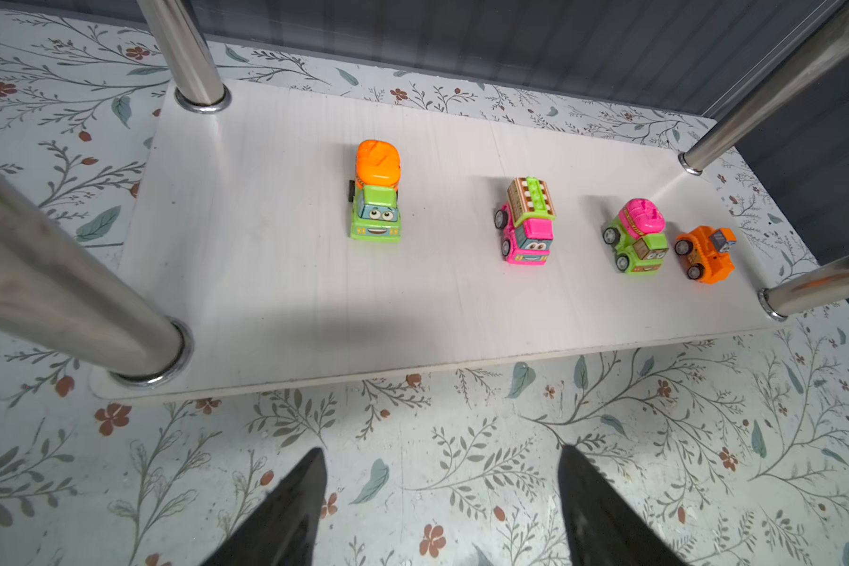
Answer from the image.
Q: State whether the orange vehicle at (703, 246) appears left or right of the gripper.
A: right
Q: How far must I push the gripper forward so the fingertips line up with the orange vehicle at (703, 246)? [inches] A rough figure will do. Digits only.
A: 7
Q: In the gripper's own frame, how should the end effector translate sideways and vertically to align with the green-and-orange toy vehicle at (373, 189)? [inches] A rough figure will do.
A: left: 1; up: 2
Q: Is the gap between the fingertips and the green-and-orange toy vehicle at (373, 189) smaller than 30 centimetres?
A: yes
